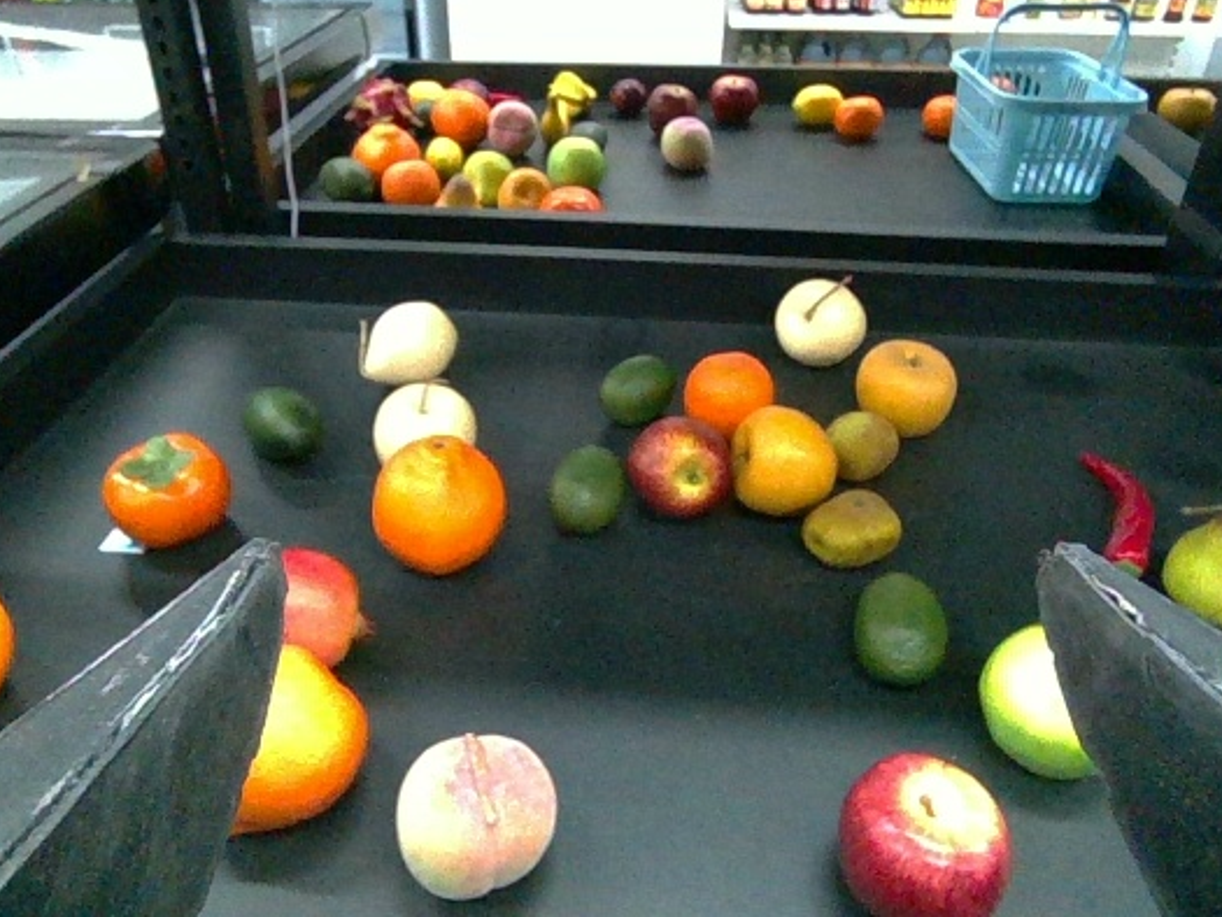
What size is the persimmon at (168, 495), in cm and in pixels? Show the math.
Physical span ~ 8.5 cm
Edge pixels: (145, 440), (188, 540)
Apparent span = sqrt((188 - 145)**2 + (540 - 440)**2) = 109 px
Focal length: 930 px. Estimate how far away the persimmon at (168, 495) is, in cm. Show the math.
Depth = focal length * physical span / apparent span = 930 * 8.5 / 109 = 72.5 cm
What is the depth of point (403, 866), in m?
0.513
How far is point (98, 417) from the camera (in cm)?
90.7
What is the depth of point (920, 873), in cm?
45.5
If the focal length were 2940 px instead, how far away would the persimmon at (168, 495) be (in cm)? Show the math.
Depth = focal length * physical span / apparent span = 2940 * 8.5 / 109 = 229.3 cm
